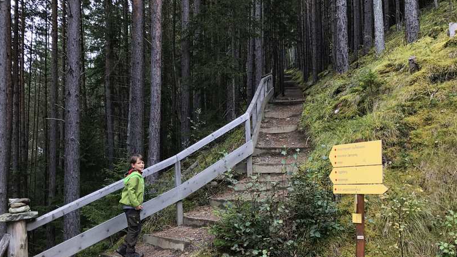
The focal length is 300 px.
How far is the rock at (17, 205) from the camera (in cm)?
417.6
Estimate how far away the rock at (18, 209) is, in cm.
420.3
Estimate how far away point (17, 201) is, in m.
4.22
